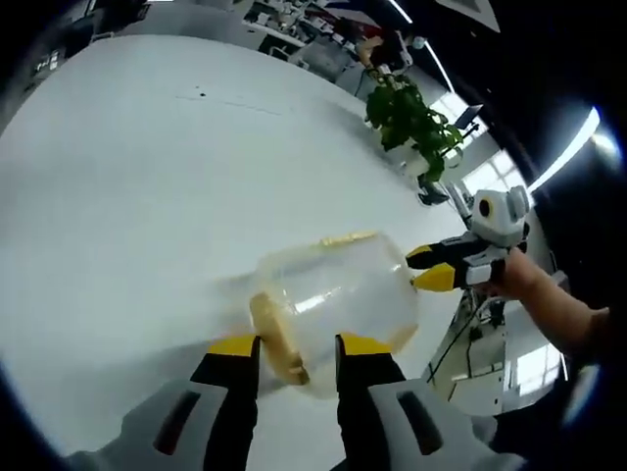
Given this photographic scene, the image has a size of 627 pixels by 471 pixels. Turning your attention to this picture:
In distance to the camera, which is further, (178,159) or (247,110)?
(247,110)

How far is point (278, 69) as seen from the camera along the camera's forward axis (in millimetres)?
565

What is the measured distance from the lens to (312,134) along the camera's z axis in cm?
40.4

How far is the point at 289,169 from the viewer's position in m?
0.304

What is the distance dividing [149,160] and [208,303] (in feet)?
0.580

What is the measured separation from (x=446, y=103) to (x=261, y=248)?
5859 mm

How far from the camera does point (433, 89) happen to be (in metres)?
3.439

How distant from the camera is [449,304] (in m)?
0.431

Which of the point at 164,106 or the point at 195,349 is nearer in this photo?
the point at 195,349

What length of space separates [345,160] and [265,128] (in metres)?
0.186

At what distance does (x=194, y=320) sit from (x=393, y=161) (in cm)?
70.1

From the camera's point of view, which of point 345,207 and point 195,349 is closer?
point 195,349

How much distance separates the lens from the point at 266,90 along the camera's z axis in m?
0.413

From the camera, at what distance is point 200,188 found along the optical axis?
0.670 feet

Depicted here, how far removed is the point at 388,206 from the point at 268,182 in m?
0.291

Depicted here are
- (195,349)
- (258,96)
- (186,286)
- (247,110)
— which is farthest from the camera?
(258,96)

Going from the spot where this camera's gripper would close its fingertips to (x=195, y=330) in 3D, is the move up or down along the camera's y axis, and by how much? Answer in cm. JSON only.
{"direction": "down", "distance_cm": 2.6}

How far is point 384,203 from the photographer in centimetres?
43.7

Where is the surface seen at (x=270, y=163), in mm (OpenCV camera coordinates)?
(-53, -107, 287)

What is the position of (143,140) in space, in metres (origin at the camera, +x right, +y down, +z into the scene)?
(-0.207, -0.122, 0.181)

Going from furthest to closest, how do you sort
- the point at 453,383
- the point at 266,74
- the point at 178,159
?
1. the point at 453,383
2. the point at 266,74
3. the point at 178,159

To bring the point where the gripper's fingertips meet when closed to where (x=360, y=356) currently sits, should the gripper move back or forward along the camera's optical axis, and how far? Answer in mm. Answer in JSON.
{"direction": "back", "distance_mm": 45}

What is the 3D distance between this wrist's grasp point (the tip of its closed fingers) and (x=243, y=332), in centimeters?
7.4

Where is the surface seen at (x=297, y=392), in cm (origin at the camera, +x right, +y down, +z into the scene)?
(-0.9, 14.9, 16.0)

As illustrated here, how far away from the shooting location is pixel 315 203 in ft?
0.987

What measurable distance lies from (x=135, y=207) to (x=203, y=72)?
0.395 meters

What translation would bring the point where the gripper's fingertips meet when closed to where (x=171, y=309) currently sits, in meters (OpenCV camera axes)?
(-0.109, 0.009, 0.013)
